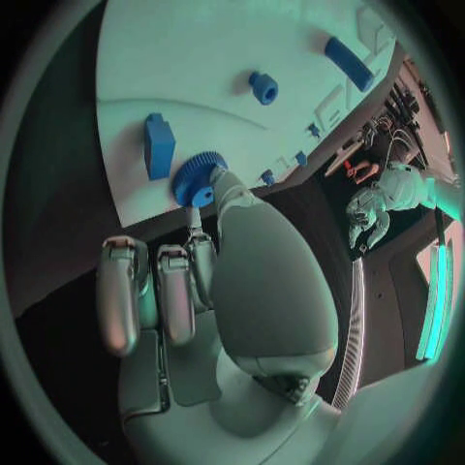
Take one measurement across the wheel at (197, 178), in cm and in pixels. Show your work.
Physical size ≈ 5.2 cm
Edges: (185, 206), (209, 151)
Apparent size = sqrt((209 - 185)^2 + (206 - 151)^2) = 60 px
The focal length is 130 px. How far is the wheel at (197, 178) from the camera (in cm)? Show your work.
Distance from the camera = focal length * physical size / apparent size = 130 * 5.2 / 60 = 11.3 cm
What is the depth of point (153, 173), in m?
0.061
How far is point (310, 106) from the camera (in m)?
0.115
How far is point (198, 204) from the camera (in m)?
0.134
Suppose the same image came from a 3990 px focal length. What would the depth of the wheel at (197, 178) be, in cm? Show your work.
Distance from the camera = focal length * physical size / apparent size = 3990 * 5.2 / 60 = 345.8 cm
